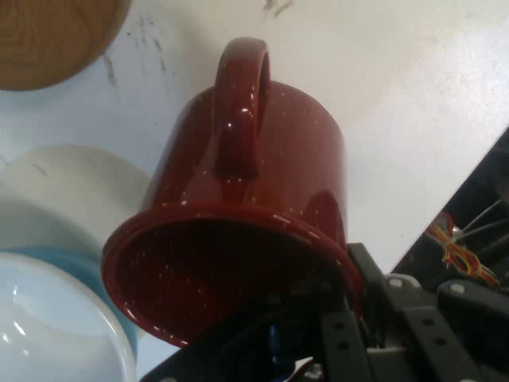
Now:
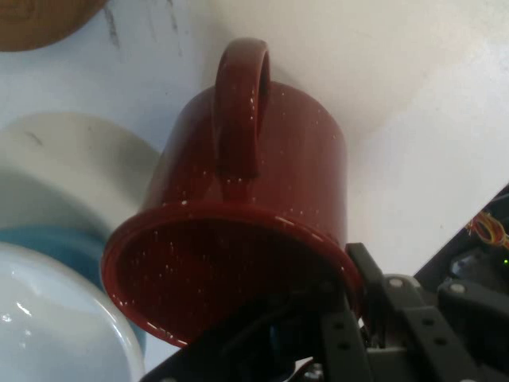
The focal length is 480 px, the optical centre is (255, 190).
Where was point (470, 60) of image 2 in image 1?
[410, 87]
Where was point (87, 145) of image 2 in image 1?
[87, 173]
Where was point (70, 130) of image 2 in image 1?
[71, 161]
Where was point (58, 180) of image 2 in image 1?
[59, 206]
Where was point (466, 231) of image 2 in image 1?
[444, 263]
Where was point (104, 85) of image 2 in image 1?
[102, 120]
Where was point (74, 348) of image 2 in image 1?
[69, 371]
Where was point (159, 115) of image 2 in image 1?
[150, 144]
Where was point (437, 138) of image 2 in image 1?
[389, 155]
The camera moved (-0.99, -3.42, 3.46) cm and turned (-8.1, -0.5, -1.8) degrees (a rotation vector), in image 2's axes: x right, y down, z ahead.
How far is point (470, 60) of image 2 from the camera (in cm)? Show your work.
Same point in image 1: (410, 87)
Lens distortion: small
Corrected for the turn = (410, 87) rotated by (8.1, 0.5, 1.8) degrees = (426, 18)
Shift in x = 426 - 470 = -44 px
Pixels from centre = 426 - 255 = 171 px
Depth = (focal length * move right - pixels from centre * move ahead) / shift = (480 * (-0.99) - 171 * 3.46) / (-44) = (-475.2 - 591.66) / (-44) = -1066.86 / (-44) = 24.2 cm
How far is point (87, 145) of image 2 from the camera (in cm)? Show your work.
Same point in image 1: (87, 173)
Lens distortion: small
Corrected for the turn = (87, 173) rotated by (8.1, 0.5, 1.8) degrees = (91, 99)
Shift in y = 99 - 145 = -46 px
Pixels from centre = 99 - 190 = -91 px
Depth = (focal length * move down - pixels from centre * move ahead) / shift = (480 * (-3.42) - (-91) * 3.46) / (-46) = (-1641.6 - (-314.86)) / (-46) = -1326.74 / (-46) = 28.8 cm
